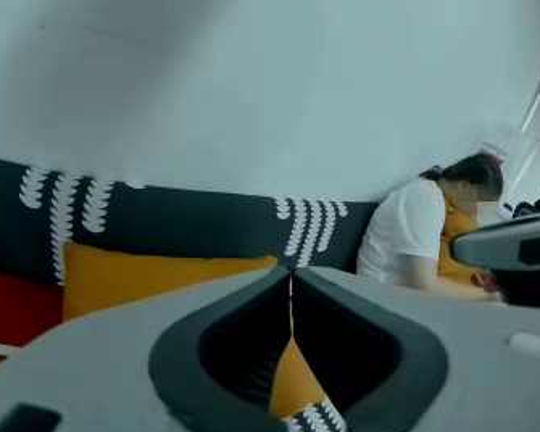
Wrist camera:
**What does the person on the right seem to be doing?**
Sitting and looking down

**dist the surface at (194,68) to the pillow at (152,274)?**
~16.3 inches

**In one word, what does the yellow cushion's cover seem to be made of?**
Fabric

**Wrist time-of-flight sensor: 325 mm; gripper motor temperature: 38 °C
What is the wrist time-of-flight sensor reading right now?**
The wrist time-of-flight sensor reads 325 mm.

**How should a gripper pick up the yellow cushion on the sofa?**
Pinch an edge and lift gently

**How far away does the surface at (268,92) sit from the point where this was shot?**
~19.5 inches

